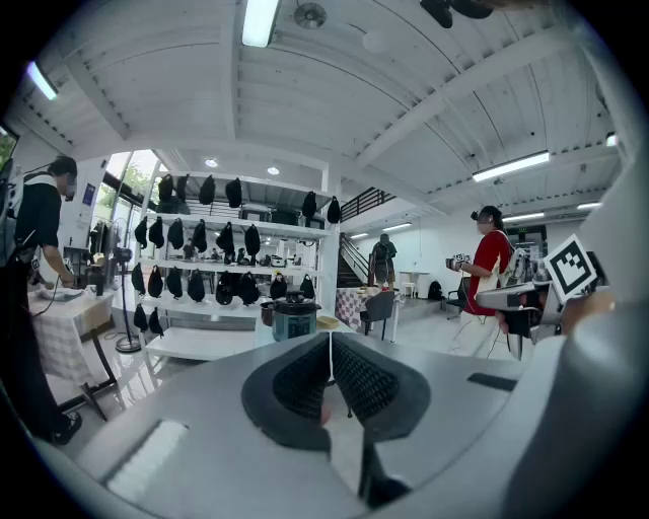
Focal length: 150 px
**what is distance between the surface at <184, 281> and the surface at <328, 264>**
1.63 m

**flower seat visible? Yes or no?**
no

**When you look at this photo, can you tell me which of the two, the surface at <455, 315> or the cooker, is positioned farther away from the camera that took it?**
the surface at <455, 315>

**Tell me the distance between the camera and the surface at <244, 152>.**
1.78 m

